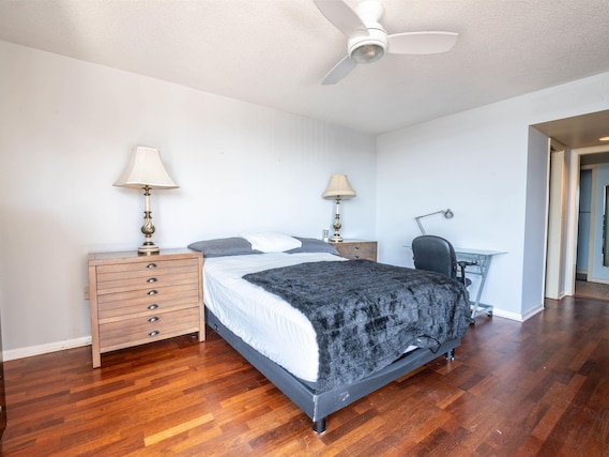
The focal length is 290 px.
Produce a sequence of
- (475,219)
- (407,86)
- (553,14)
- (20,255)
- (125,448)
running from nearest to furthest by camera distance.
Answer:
(125,448), (553,14), (20,255), (407,86), (475,219)

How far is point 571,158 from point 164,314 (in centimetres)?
534

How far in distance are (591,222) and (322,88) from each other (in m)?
5.17

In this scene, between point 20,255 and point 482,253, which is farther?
point 482,253

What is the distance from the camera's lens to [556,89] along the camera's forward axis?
9.25 ft

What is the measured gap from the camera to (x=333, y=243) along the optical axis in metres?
3.66

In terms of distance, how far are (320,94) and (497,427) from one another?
3073 mm

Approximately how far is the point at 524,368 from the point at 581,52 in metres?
2.46

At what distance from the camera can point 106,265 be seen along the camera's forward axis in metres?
2.13

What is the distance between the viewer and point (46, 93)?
2.36m

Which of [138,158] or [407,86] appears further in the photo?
[407,86]

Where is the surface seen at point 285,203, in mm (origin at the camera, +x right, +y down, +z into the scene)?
(-242, -315, 3720)

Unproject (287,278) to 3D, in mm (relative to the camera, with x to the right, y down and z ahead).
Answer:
(-115, 344, 1986)

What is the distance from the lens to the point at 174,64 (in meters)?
2.51

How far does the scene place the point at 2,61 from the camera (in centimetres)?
221

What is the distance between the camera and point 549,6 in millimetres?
1736

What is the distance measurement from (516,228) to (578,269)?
3.60 m

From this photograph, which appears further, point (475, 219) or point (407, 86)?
point (475, 219)

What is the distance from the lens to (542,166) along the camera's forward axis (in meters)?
3.31

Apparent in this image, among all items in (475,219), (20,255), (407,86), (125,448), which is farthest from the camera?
(475,219)

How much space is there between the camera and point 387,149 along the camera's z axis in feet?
14.8

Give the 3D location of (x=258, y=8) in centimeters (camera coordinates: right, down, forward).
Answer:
(-28, -136, 180)

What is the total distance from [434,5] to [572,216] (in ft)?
12.7
